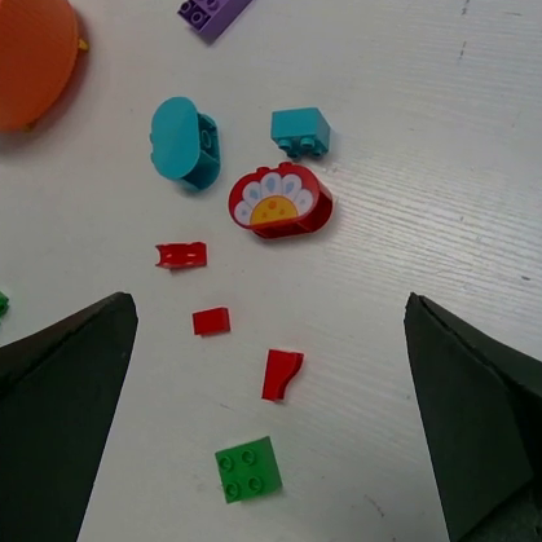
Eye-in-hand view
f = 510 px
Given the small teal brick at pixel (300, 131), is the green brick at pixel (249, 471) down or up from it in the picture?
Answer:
down
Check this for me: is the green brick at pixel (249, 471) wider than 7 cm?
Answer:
nope
